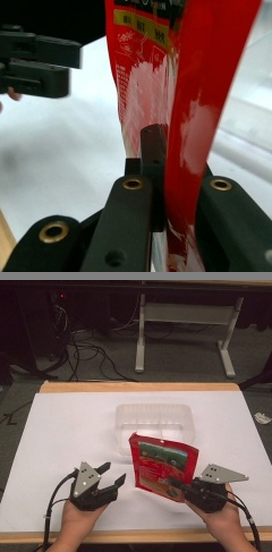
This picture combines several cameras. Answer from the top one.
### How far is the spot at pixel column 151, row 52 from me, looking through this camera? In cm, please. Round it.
9 cm

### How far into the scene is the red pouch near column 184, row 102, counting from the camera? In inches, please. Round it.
2 in

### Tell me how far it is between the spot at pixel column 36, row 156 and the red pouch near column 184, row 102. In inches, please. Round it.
11 in

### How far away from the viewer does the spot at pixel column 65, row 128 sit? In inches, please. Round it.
13 in

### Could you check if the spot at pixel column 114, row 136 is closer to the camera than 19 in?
yes

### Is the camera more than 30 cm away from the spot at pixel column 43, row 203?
no

